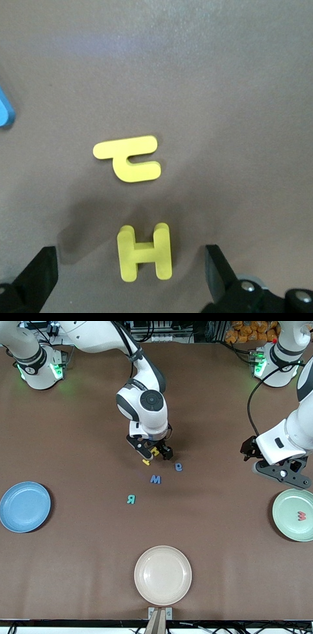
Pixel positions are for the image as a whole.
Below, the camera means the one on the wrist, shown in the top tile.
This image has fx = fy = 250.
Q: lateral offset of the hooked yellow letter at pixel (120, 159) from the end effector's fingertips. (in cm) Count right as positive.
-0.4
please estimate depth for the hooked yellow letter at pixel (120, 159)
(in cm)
13.4
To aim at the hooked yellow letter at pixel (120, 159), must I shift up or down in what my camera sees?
up
